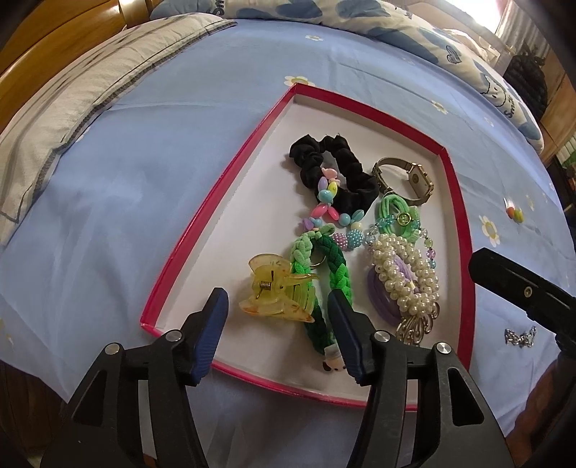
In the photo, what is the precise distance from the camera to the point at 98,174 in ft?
0.547

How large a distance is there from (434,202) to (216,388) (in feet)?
0.842

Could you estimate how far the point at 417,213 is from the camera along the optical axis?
6.18 inches

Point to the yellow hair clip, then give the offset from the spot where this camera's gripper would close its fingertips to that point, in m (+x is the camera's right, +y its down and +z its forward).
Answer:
(274,292), offset (-0.002, -0.007, -0.021)

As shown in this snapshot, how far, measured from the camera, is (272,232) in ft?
0.509

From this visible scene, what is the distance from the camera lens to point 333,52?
13.77 inches

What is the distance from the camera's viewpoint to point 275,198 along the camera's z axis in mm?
169

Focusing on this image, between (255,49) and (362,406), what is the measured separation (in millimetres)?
523

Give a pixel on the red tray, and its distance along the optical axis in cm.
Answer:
(463, 230), 15.6 cm

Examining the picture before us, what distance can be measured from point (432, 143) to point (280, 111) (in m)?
0.196

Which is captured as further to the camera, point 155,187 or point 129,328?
point 155,187

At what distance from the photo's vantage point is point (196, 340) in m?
0.074

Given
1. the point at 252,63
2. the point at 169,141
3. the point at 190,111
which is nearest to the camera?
the point at 169,141

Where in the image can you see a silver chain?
(520, 337)

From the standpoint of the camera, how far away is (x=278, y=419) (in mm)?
100

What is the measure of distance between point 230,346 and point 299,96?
271mm

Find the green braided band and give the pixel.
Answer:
[333, 270]

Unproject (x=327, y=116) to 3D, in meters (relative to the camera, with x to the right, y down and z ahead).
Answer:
(0.059, -0.144, 0.233)

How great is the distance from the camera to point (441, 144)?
25.2cm

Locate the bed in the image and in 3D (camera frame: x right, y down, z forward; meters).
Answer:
(151, 151), at (-0.127, -0.085, 0.185)

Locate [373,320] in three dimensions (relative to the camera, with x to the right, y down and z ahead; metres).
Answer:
(0.065, 0.057, 0.133)
